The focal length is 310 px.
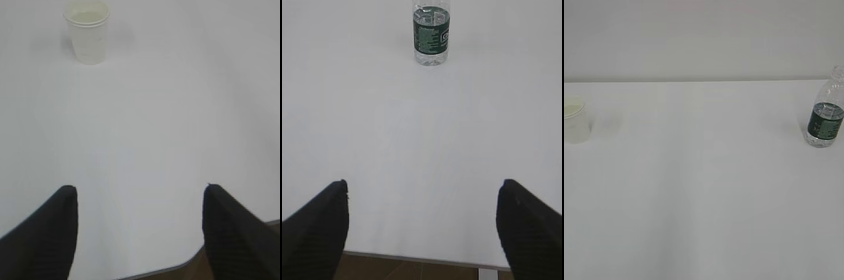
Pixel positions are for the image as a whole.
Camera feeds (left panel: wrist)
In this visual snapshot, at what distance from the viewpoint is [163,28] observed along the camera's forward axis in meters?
0.59

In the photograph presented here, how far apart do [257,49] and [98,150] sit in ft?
1.18

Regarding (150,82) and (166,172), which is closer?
(166,172)

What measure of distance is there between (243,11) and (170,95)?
29.8 cm

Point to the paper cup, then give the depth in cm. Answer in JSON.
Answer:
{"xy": [87, 31], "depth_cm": 46.5}

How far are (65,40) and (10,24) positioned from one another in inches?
4.63

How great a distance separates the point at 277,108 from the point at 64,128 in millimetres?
325

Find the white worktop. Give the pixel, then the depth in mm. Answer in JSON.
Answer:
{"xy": [142, 130], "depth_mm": 441}

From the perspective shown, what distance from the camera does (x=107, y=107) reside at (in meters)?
0.47

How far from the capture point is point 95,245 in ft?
1.12

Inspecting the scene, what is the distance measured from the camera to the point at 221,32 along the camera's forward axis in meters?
0.59

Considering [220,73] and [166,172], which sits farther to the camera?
[220,73]

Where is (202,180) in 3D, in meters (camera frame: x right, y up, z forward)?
(0.080, -0.051, 0.397)

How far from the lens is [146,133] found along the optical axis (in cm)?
43.9

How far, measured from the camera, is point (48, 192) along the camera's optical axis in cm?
37.8

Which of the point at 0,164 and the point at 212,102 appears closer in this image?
the point at 0,164

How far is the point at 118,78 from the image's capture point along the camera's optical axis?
0.51m

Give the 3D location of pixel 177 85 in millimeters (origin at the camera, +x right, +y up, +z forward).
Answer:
(61, 89, 500)

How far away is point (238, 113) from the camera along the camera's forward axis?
1.535 feet
